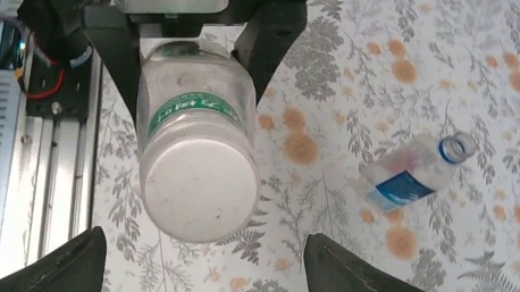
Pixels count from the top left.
Q1. Give the horizontal offset in the image from the fingertips to the bottle at pixel (420,168). Tell me briefly.
A1. Should be 0.217 m right.

Q2. fingertips to the bottle at pixel (420,168), forward component along the approach axis only? Tell me briefly.
A2. Looks like 0.227 m.

Q3. With a tolerance of 0.01 m, is the gripper pointed at the white cap at pixel (199,172)? Answer yes or no.
A3. No

